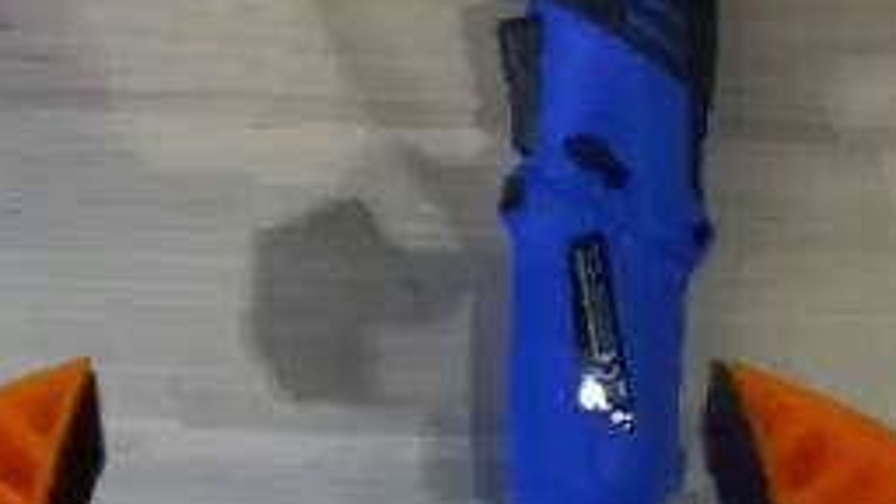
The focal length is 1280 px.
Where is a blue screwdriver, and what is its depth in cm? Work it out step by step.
Pixel: (614, 33)
Endpoints: (502, 218), (705, 218)
Span in pixels = 705 - 502 = 203 px
Real span ≈ 5.1 cm
Depth = focal length * real span / span in pixels = 1280 * 5.1 / 203 = 32.2 cm
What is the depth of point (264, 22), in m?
0.35
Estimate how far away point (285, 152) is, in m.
0.36
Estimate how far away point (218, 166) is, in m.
0.36
